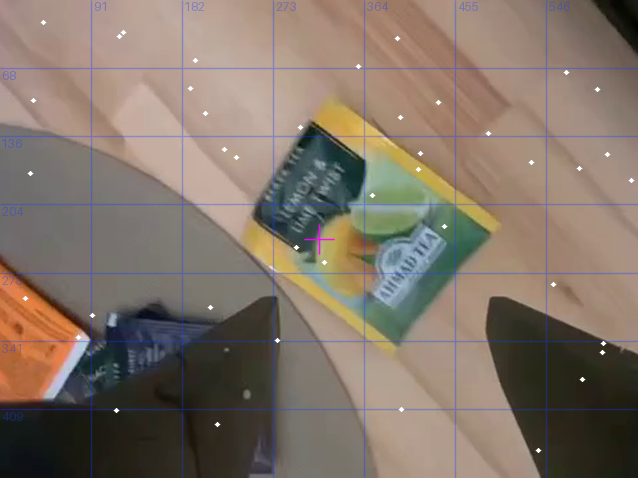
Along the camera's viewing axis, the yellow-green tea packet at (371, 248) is 16 centimeters out.
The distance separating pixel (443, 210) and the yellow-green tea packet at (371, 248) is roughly 3 centimeters.
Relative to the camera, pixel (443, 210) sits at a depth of 15 centimeters.
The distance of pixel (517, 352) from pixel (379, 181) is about 8 centimeters.
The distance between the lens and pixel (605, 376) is 6 centimeters.
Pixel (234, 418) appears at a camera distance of 8 centimeters.
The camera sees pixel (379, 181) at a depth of 15 centimeters.
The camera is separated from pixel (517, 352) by 9 centimeters.
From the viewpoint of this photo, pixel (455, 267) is 15 centimeters away.
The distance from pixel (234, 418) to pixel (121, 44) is 16 centimeters.
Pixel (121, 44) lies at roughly 17 centimeters from the camera.
